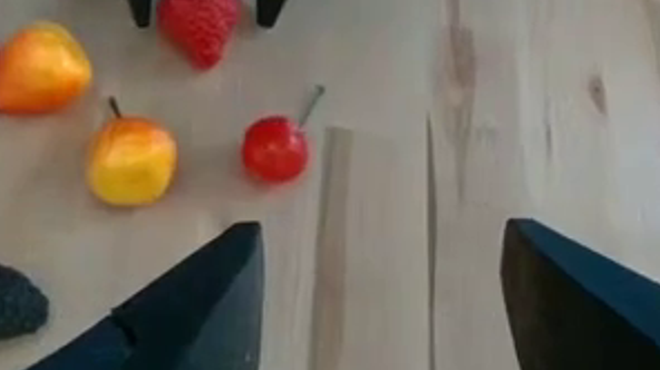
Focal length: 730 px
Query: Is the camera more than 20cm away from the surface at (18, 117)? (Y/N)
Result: Y.
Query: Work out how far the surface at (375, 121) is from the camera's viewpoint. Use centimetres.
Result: 29.9cm.
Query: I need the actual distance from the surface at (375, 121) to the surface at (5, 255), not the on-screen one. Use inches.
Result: 5.8in.
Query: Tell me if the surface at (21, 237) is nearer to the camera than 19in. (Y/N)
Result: Y.
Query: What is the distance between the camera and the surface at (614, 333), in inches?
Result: 3.0in.
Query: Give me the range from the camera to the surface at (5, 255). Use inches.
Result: 9.5in.
